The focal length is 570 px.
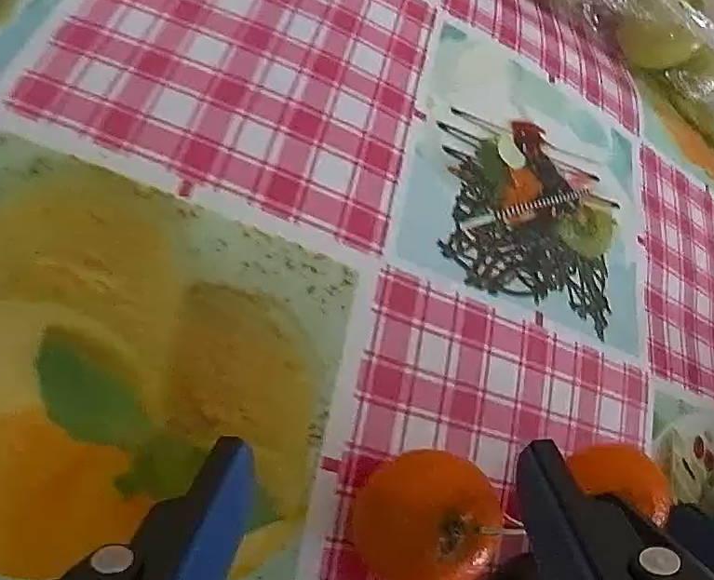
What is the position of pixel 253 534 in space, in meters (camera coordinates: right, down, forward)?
(-0.026, 0.060, 0.129)

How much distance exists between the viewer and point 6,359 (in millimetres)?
117

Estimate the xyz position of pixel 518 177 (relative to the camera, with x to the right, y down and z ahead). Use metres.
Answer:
(0.061, -0.043, 0.210)

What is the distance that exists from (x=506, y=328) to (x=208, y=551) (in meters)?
0.128

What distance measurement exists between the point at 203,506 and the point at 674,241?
0.811ft

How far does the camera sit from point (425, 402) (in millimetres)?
162

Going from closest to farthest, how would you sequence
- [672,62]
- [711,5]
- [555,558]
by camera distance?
[555,558], [672,62], [711,5]

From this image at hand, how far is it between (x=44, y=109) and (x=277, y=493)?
0.122 meters

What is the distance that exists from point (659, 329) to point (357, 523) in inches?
6.50

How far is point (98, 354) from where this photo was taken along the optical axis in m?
0.127

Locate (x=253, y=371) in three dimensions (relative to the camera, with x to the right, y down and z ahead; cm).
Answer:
(-2.6, 2.1, 14.3)

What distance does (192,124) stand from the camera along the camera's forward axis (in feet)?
0.516

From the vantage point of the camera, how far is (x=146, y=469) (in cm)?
12.4

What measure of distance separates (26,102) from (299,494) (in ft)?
0.430

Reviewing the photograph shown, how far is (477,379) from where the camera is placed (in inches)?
6.74

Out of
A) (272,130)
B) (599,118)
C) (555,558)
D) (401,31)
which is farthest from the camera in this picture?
(599,118)

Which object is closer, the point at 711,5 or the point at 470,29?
the point at 470,29

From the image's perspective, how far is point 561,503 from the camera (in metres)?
0.086

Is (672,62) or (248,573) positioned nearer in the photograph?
(248,573)

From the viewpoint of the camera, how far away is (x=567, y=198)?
0.718 feet

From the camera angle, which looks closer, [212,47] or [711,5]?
[212,47]

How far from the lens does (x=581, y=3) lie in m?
0.254

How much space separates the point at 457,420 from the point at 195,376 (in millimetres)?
77
